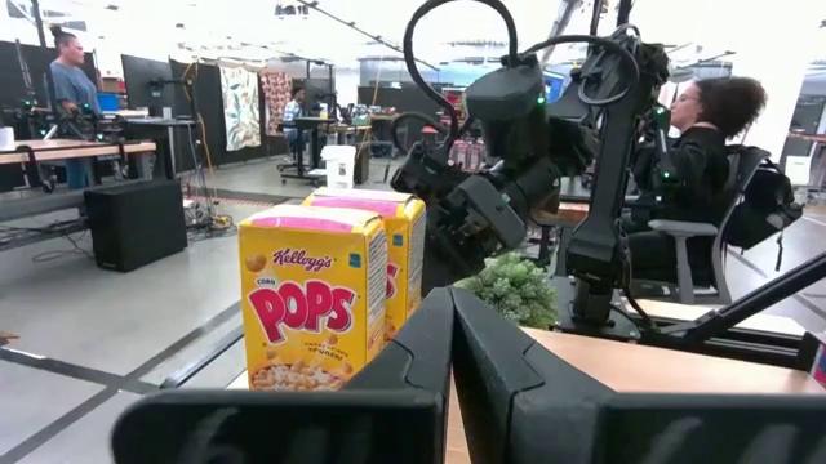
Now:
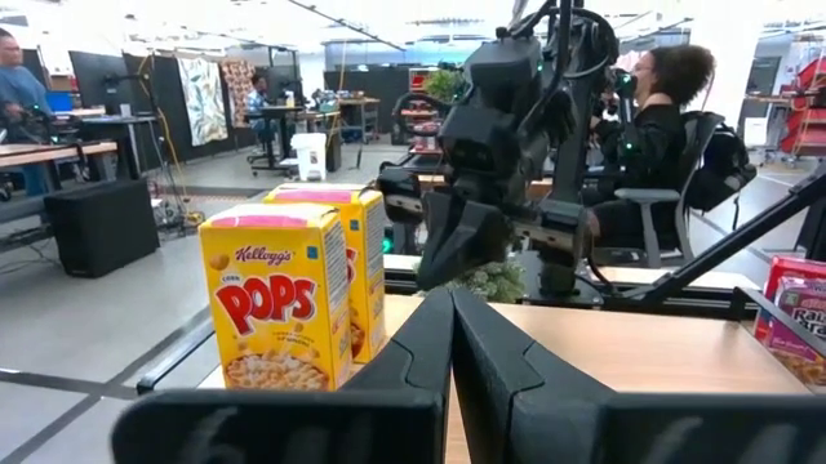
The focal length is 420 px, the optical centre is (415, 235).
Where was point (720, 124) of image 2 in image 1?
[765, 159]
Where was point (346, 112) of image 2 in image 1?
[377, 127]
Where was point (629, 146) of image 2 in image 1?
[666, 176]
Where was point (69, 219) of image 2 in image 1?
[104, 213]
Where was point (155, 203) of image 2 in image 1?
[186, 203]
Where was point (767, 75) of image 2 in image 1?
[812, 113]
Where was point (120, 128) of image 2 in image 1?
[161, 129]
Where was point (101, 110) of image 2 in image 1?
[144, 111]
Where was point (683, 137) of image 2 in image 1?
[726, 170]
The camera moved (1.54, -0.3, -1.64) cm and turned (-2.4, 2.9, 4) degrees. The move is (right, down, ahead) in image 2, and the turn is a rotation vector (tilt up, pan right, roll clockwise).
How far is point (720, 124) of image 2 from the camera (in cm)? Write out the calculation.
In image 1: (765, 159)
Lens distortion: small
With the camera's turn undone = (765, 159) rotated by (2.4, -2.9, -4) degrees = (727, 121)
Disparity in x = 727 − 720 = 7 px, too small to triangulate
Depth by eye ≈ 170.9 cm
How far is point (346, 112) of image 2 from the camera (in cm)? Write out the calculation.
In image 1: (377, 127)
Lens distortion: small
With the camera's turn undone = (377, 127) rotated by (2.4, -2.9, -4) degrees = (347, 111)
Disparity in x = 347 − 346 = 1 px, too small to triangulate
Depth by eye ≈ 511.2 cm
